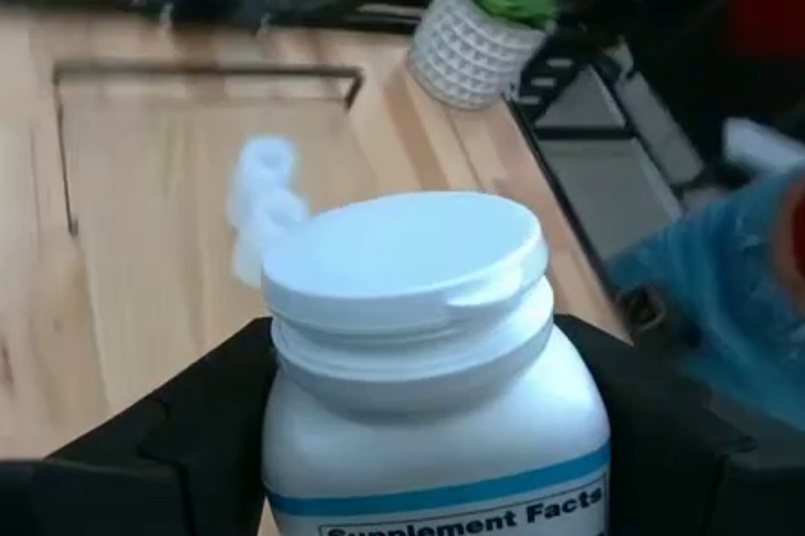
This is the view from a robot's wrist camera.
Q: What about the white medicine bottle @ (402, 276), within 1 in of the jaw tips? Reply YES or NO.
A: NO
